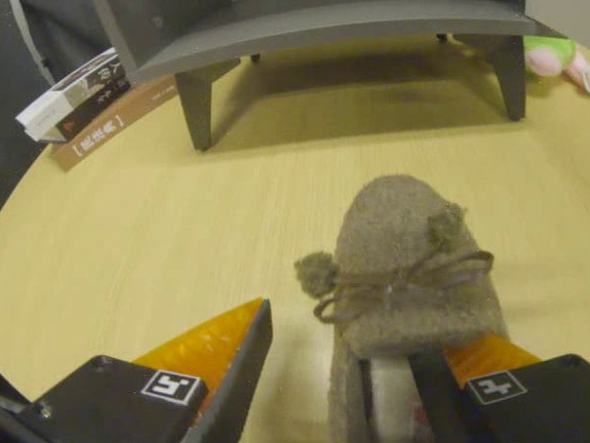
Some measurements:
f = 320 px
Find the depth of the table at [137, 235]. Use mm. A rough figure will do. Digits only.
277
How far does point [343, 66] lie from the point of view of this shot (mm)? A rough figure will do. Digits only.
394
Is point [529, 144] further away from the camera than point [468, 21]? Write 1 for yes and 0 for no.
1
How far is point [553, 202] from me, looking through this camera (mm)? A rough figure will do. Digits only.
189
Does the gap between the lens and point [455, 195] exceed 110 millimeters? Write 1 for yes and 0 for no.
1
Under 800 millimeters from the camera, point [382, 72]? Write 1 for yes and 0 for no.
1
How distant is the table at [137, 235] from point [553, 202] (mm)? A rough figure will do. Digits only.
360
What's the as-the-crow-flies distance from point [382, 72] to point [529, 144] (mm)? A rough figure will do. Digits only.
222
